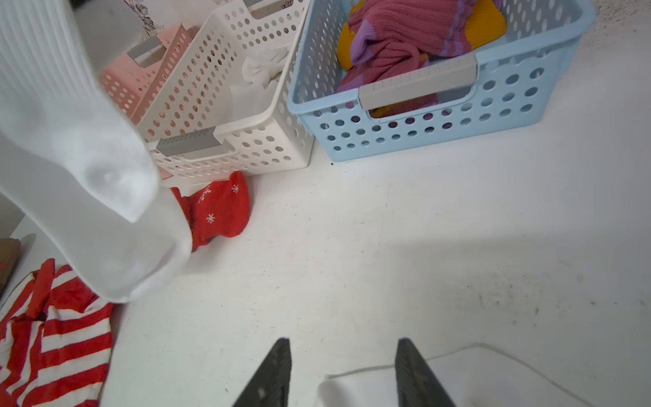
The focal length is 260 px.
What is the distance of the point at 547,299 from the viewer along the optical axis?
15.7 cm

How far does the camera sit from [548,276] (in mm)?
162

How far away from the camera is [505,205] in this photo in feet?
0.63

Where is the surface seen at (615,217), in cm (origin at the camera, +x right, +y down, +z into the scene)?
(19.3, 0.9, 16.1)

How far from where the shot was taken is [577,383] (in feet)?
0.44

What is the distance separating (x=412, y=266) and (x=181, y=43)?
0.53 m

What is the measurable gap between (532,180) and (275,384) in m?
0.22

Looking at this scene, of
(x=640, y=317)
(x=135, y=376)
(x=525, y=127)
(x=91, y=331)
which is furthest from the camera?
(x=91, y=331)

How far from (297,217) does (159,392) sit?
192 millimetres

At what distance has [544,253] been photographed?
16.8 centimetres

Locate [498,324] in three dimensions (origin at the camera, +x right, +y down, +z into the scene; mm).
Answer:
(113, 73, 161)

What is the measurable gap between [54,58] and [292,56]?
0.18m

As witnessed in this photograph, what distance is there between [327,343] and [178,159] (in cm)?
25.1

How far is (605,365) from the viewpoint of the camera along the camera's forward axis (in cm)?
13.3

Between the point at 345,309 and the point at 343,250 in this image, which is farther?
the point at 343,250

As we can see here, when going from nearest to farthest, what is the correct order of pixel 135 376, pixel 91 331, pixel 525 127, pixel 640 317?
pixel 640 317, pixel 525 127, pixel 135 376, pixel 91 331

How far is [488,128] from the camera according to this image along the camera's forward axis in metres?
0.22

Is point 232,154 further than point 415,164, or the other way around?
point 232,154

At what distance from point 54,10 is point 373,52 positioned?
0.22 meters

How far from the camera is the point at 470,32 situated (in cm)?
27.4

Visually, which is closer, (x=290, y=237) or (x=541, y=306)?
(x=541, y=306)

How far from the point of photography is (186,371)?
237 millimetres

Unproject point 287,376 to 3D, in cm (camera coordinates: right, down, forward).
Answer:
(-1.3, 5.9, 9.4)
